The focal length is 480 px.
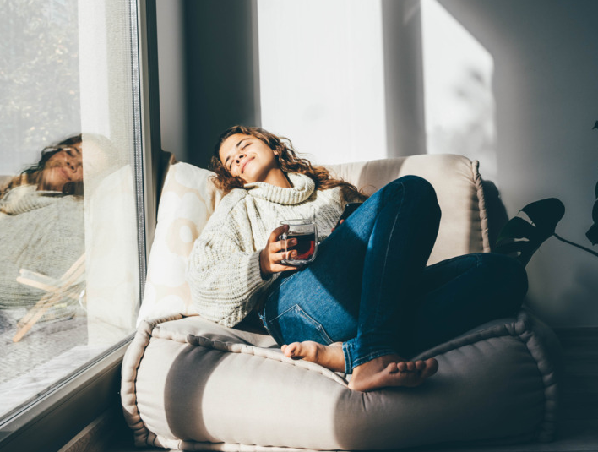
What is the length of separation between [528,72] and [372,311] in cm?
166

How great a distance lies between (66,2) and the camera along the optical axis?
118 centimetres

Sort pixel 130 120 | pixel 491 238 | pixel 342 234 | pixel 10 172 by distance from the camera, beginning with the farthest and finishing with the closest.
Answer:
pixel 491 238 > pixel 130 120 > pixel 342 234 > pixel 10 172

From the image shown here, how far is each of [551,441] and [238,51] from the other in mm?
1998

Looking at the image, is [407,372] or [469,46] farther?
[469,46]

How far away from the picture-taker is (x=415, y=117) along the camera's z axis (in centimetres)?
226

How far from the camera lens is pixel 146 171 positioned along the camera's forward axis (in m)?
1.77

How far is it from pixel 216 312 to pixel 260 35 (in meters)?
1.50

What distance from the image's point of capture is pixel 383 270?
3.70 ft

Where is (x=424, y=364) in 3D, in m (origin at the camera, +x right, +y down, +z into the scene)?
(0.28, 0.30, 1.05)

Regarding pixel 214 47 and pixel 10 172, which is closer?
pixel 10 172

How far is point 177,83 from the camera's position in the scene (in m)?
2.18

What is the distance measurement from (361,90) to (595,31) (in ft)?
3.52

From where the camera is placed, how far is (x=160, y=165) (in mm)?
1873

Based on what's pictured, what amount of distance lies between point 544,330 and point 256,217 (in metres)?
0.89

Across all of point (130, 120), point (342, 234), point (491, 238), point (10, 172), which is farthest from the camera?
point (491, 238)

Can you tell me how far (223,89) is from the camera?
2.31 metres

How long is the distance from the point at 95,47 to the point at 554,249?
2.06 m

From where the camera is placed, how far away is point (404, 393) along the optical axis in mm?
1070

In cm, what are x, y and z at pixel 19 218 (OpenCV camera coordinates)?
(-57, -2, 98)

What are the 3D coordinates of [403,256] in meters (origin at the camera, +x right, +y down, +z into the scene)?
(0.25, 0.07, 1.14)

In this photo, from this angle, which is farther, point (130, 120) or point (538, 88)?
point (538, 88)

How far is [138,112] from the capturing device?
1.75 m
